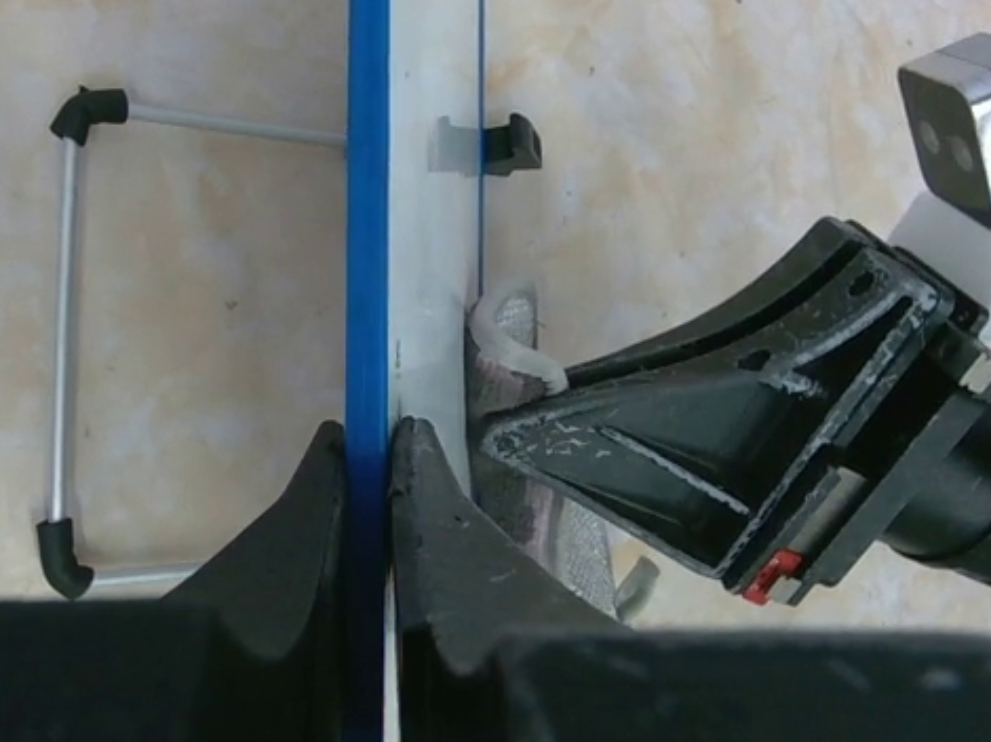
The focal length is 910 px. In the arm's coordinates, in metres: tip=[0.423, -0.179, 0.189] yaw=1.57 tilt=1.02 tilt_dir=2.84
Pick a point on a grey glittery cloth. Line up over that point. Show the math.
Grey glittery cloth: at (500, 382)
Going straight down, the gripper lands at: (154, 420)
Error right in the image ≈ 0.087 m
Error up in the image ≈ 0.012 m
Image right, in the arm's axes = (cos(yaw), sin(yaw)) = (cos(1.57), sin(1.57)) = (0.001, 1.000)
Image up, in the arm's axes = (-sin(yaw), cos(yaw)) = (-1.000, 0.001)
Move = error right · image right + error up · image up = 0.087 · (0.001, 1.000) + 0.012 · (-1.000, 0.001) = (-0.012, 0.087) m
Target = tip + move = (0.423, -0.179) + (-0.012, 0.087) = (0.411, -0.092) m
Distance to move = √((-0.012)² + 0.087²) = 0.088 m
Lined up before the move (within 0.02 m)? 0.088 ≥ 0.02, so no
